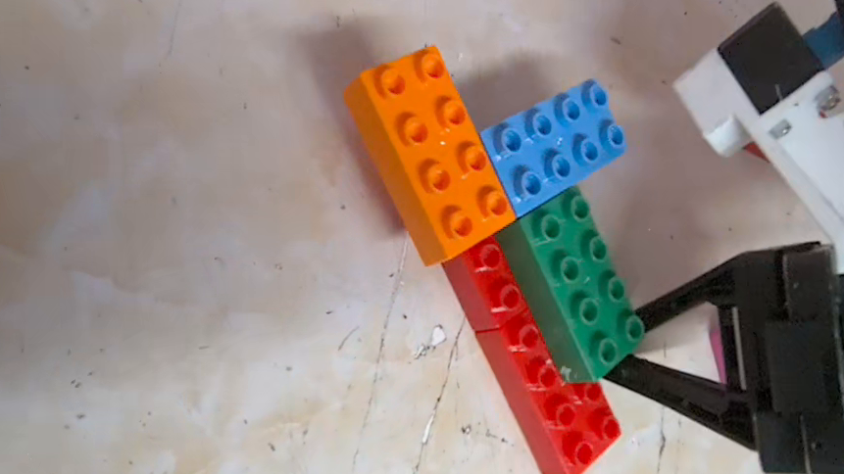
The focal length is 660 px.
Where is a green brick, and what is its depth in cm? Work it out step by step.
Position in the image: (554, 248)
Edges: (536, 208), (610, 368)
Apparent size = √((610 − 536)² + (368 − 208)²) = 176 px
Physical size ≈ 6.3 cm
Distance = focal length × physical size / apparent size = 660 × 6.3 / 176 = 23.6 cm
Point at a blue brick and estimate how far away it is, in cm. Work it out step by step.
Position in the image: (554, 142)
Edges: (538, 105), (576, 184)
Apparent size = √((576 − 538)² + (184 − 105)²) = 88 px
Physical size ≈ 3.1 cm
Distance = focal length × physical size / apparent size = 660 × 3.1 / 88 = 23.2 cm
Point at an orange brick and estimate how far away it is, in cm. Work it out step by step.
Position in the image: (404, 97)
Edges: (386, 65), (472, 245)
Apparent size = √((472 − 386)² + (245 − 65)²) = 199 px
Physical size ≈ 6.1 cm
Distance = focal length × physical size / apparent size = 660 × 6.1 / 199 = 20.2 cm
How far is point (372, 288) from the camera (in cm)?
24.1
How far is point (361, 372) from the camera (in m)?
0.235
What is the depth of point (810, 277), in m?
0.217
